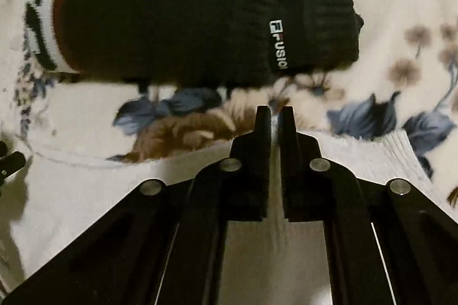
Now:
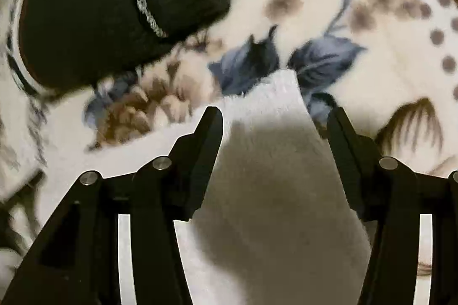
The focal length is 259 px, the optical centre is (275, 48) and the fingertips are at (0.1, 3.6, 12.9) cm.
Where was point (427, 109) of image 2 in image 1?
out of view
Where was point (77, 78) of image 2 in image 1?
[131, 71]
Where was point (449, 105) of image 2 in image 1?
out of view
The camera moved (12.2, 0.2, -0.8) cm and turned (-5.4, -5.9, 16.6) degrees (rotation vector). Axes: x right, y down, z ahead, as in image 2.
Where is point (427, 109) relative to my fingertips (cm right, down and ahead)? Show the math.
Match in image 1: out of view, so can't triangulate
Depth by eye ≈ 14.7 cm
Right of the camera ≈ 10.1 cm
Down from the camera ≈ 4.0 cm
Offset = (right, down, depth) − fingertips = (10.1, 4.0, 14.7) − (0.1, 3.6, 12.9) = (10.0, 0.4, 1.8) cm
Between the fingers? no
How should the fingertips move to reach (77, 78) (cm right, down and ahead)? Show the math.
Match in image 1: (131, 71)
Lens distortion: too large to triangulate
Depth by eye ≈ 23.4 cm
Right of the camera ≈ -22.9 cm
Down from the camera ≈ 3.5 cm
Offset = (right, down, depth) − fingertips = (-22.9, 3.5, 23.4) − (0.1, 3.6, 12.9) = (-23.0, -0.1, 10.5) cm
Between the fingers? no
